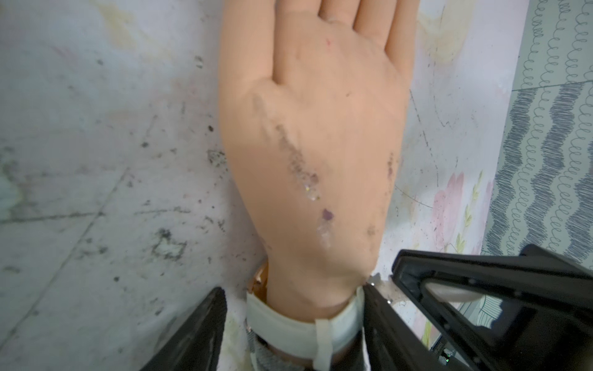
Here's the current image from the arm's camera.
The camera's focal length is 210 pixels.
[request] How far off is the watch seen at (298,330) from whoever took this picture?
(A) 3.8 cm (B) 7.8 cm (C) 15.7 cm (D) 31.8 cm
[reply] (B)
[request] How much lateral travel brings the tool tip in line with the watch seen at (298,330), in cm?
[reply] right 0.2 cm
